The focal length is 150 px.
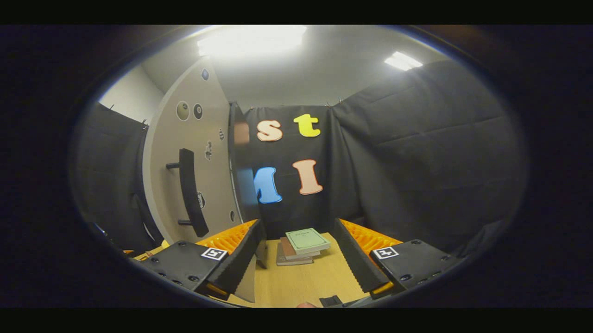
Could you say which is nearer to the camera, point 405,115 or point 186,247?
point 186,247

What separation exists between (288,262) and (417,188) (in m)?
0.758

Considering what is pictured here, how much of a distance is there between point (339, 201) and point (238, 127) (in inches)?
32.83

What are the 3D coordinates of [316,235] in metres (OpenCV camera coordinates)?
(0.101, 0.399, 0.728)

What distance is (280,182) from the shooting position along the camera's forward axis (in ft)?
3.190

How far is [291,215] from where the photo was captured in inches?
38.19

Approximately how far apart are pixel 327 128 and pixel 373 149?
1.415ft

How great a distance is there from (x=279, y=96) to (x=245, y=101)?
0.290 metres

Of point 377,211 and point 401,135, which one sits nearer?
point 401,135

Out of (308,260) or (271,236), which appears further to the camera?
(271,236)

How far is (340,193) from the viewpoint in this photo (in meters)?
0.994

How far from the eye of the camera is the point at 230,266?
0.067 meters

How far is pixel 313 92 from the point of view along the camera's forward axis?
1168 mm

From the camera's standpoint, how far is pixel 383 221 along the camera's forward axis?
740 millimetres

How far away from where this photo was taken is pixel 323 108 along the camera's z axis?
3.731 feet

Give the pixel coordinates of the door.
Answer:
(208, 185)

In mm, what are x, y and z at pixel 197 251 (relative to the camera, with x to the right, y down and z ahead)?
(-66, 61, 67)

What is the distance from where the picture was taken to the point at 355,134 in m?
0.903
